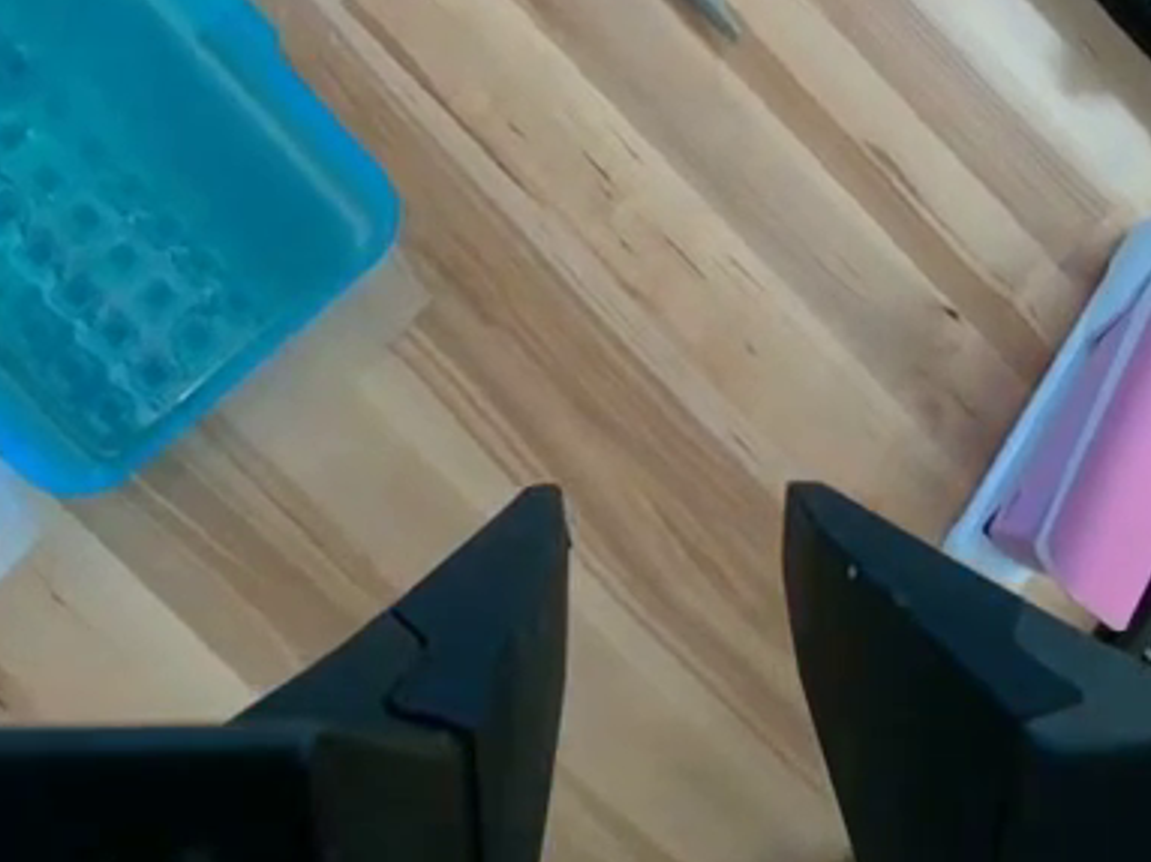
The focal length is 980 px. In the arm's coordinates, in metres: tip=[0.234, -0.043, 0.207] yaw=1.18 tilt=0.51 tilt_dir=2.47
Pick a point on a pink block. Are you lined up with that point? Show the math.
Pink block: pixel (1137, 409)
Spot straight below the gripper: (529, 495)
Gap right in the image ≈ 0.194 m
Gap up in the image ≈ 0.029 m
Image right, in the arm's axes = (cos(yaw), sin(yaw)) = (cos(1.18), sin(1.18)) = (0.381, 0.925)
Image up, in the arm's axes = (-sin(yaw), cos(yaw)) = (-0.925, 0.381)
Move = gap right · image right + gap up · image up = 0.194 · (0.381, 0.925) + 0.029 · (-0.925, 0.381) = (0.047, 0.190) m
Target = tip + move = (0.234, -0.043) + (0.047, 0.190) = (0.281, 0.147) m
Length of the move = √(0.047² + 0.190²) = 0.196 m
Lined up (within 0.02 m)? 0.196 ≥ 0.02, so no
